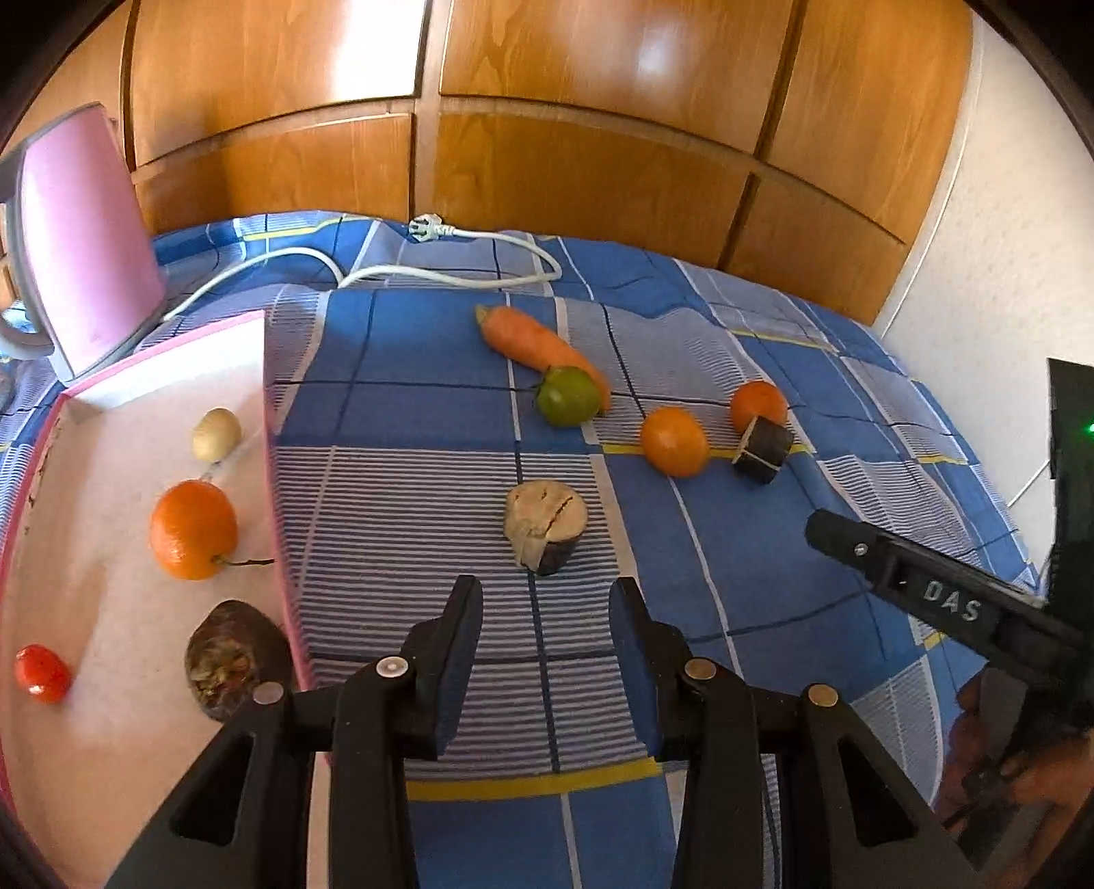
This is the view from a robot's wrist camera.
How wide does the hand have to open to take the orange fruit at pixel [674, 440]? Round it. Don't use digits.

four centimetres

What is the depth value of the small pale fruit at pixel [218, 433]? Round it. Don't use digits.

fifteen centimetres

